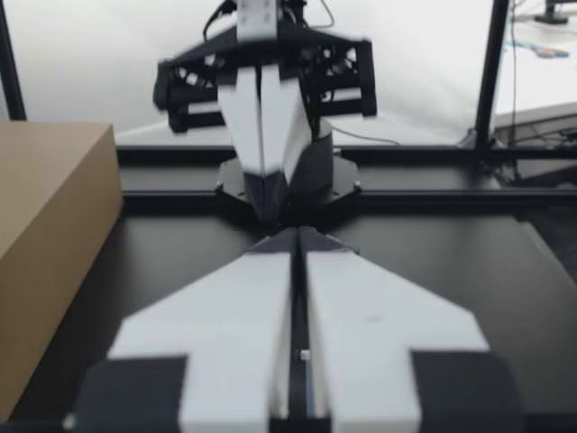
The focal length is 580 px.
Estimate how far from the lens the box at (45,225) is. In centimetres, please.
Around 52.7 cm.
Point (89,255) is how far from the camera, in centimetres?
64.7 cm from the camera.
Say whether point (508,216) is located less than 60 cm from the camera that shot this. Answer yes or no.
No
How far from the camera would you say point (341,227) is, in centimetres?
That's 73.4 cm.
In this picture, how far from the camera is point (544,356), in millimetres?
528 mm from the camera.
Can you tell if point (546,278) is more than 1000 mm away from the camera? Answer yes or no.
No
